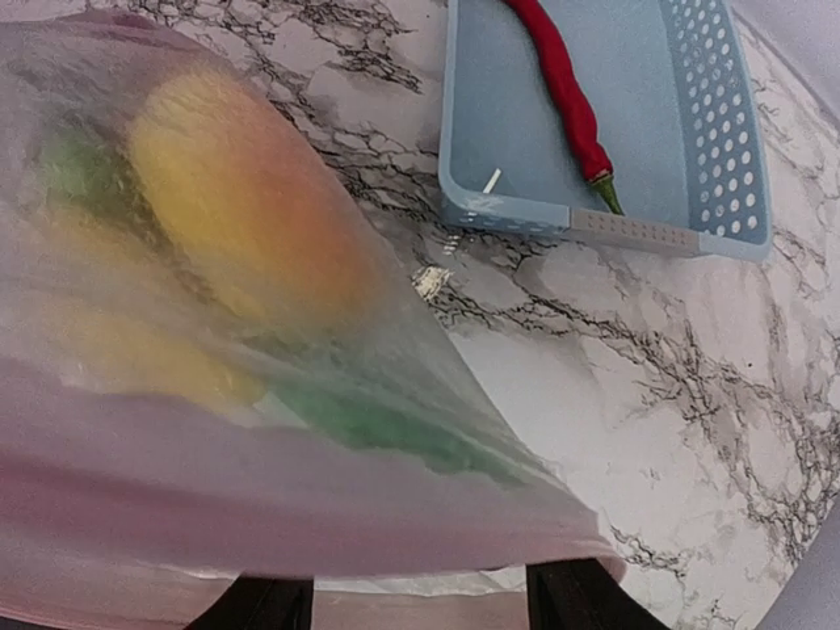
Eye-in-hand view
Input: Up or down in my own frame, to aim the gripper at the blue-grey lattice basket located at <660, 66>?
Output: Shift up.
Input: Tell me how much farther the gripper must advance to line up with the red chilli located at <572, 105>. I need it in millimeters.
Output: About 251mm, forward only.
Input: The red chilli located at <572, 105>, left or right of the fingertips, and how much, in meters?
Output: 0.11m to the right or so.
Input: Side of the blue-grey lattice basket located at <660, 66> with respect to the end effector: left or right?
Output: Easy: right.
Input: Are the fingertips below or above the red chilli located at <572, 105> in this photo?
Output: In the photo, the fingertips are below the red chilli located at <572, 105>.
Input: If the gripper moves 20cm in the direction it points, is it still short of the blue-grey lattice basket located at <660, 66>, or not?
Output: Yes
